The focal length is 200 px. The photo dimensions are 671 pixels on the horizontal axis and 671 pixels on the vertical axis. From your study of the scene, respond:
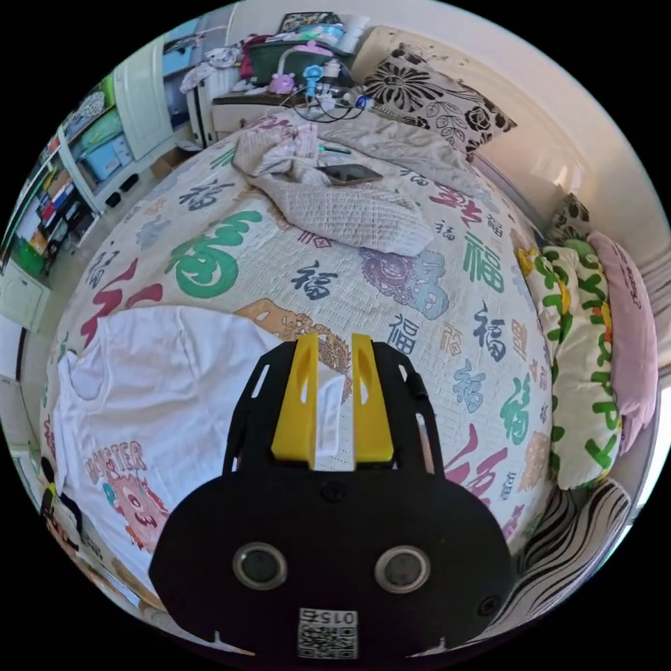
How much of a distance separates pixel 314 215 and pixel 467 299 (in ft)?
0.901

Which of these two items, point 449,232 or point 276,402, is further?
point 449,232

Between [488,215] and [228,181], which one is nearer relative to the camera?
[228,181]

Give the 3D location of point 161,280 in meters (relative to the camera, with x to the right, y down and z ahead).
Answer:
(-0.218, -0.074, 0.187)

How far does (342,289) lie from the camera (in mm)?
244

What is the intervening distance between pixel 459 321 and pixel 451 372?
0.274 ft

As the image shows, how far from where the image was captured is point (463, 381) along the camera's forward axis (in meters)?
0.241

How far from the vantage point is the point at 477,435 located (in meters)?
0.221

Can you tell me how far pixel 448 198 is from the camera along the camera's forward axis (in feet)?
1.161

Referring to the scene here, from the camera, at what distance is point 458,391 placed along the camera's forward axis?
0.773 ft

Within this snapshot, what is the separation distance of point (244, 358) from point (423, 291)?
25.6 cm

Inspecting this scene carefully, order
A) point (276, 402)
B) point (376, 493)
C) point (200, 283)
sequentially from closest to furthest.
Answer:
point (376, 493), point (276, 402), point (200, 283)

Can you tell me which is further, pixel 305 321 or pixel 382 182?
pixel 382 182

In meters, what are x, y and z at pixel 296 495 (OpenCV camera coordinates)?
(-0.010, 0.042, 0.043)

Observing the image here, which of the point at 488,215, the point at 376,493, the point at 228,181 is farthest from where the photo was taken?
the point at 488,215

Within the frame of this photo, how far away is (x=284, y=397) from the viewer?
0.251 feet

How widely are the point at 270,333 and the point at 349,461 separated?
167 millimetres

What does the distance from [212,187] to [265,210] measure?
15.9 centimetres

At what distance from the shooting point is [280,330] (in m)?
0.217

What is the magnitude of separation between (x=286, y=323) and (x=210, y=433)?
15.2 cm

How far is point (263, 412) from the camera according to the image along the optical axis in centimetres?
7.1

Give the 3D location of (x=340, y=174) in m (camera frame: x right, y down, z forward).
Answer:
(0.015, -0.313, 0.297)

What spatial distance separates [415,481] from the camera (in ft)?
0.147
